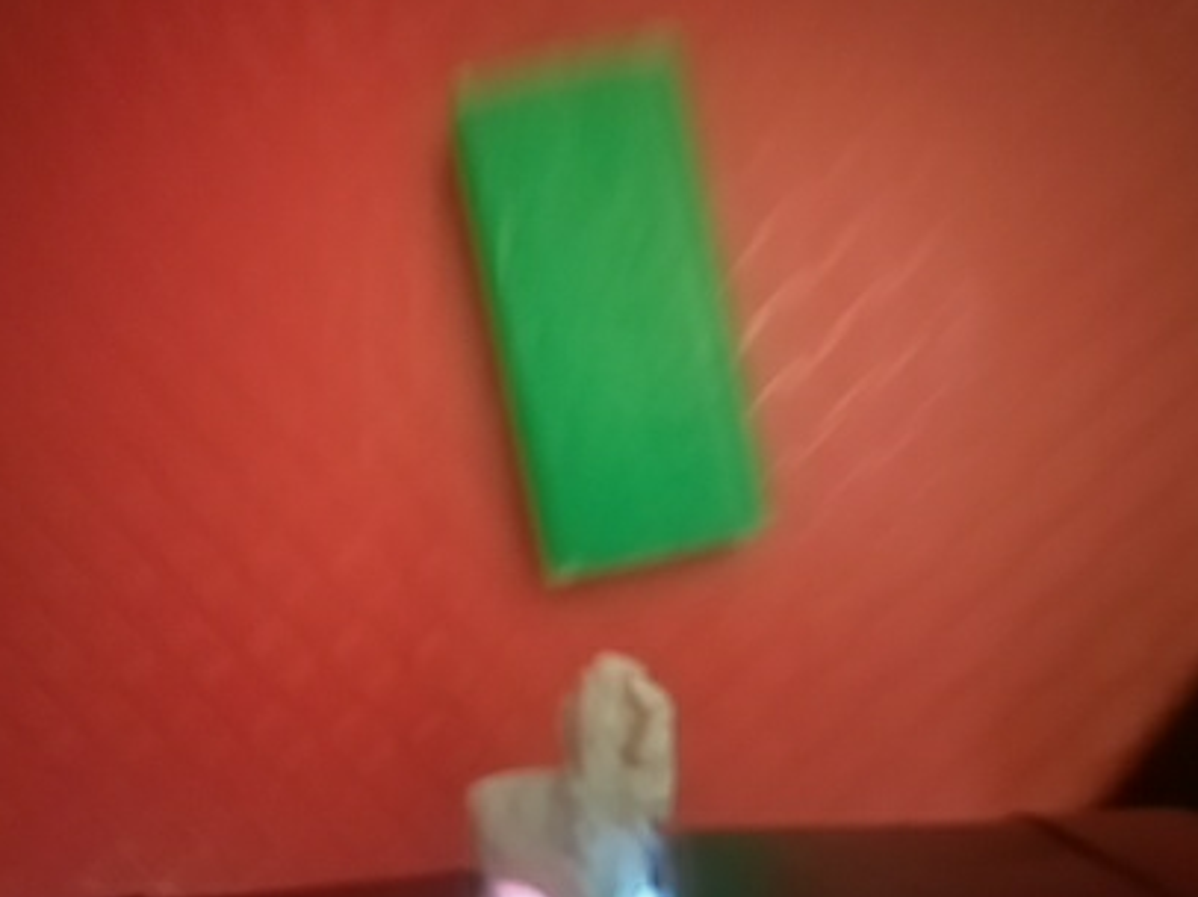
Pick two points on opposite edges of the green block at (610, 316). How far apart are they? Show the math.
Physical span ≈ 6.7 cm
Opposite edges: (556, 58), (663, 564)
Span in the image = √((663 − 556)² + (564 − 58)²) = 517 px
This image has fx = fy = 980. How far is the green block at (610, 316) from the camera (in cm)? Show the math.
Depth = focal length × physical span ÷ span in the image = 980 × 6.7 ÷ 517 = 12.7 cm
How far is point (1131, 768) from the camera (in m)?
0.145
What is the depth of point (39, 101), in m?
0.136
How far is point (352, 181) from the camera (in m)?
0.138
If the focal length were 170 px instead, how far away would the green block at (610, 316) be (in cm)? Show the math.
Depth = focal length × physical span ÷ span in the image = 170 × 6.7 ÷ 517 = 2.2 cm
